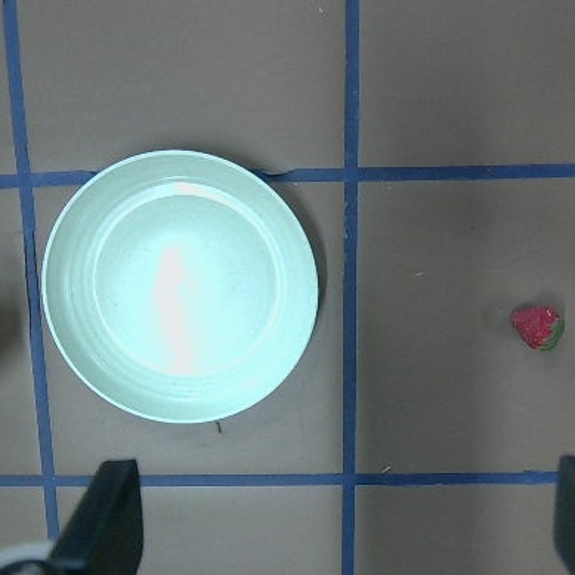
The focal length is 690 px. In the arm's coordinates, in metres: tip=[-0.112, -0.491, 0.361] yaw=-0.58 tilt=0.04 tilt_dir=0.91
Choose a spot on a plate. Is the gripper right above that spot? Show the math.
Plate: at (182, 277)
Going straight down, the gripper lands at: (322, 274)
Error right in the image: about -0.103 m
Error up in the image: about 0.001 m
Image right, in the arm's axes = (cos(yaw), sin(yaw)) = (cos(-0.58), sin(-0.58)) = (0.836, -0.548)
Image up, in the arm's axes = (-sin(yaw), cos(yaw)) = (0.548, 0.836)
Move = error right * image right + error up * image up = -0.103 * (0.836, -0.548) + 0.001 * (0.548, 0.836) = (-0.086, 0.057) m
Goal = tip + move = (-0.112, -0.491) + (-0.086, 0.057) = (-0.198, -0.434) m
Length of the move = sqrt((-0.086)^2 + 0.057^2) = 0.103 m
Lined up (within 0.02 m)? 0.103 >= 0.02, so no
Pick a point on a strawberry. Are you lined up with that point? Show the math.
Strawberry: at (540, 324)
Going straight down, the gripper lands at: (322, 274)
Error right in the image: about 0.154 m
Error up in the image: about -0.036 m
Image right, in the arm's axes = (cos(yaw), sin(yaw)) = (cos(-0.58), sin(-0.58)) = (0.836, -0.548)
Image up, in the arm's axes = (-sin(yaw), cos(yaw)) = (0.548, 0.836)
Move = error right * image right + error up * image up = 0.154 * (0.836, -0.548) + (-0.036) * (0.548, 0.836) = (0.109, -0.114) m
Goal = tip + move = (-0.112, -0.491) + (0.109, -0.114) = (-0.003, -0.605) m
Length of the move = sqrt(0.109^2 + (-0.114)^2) = 0.158 m
Lined up (within 0.02 m)? 0.158 >= 0.02, so no
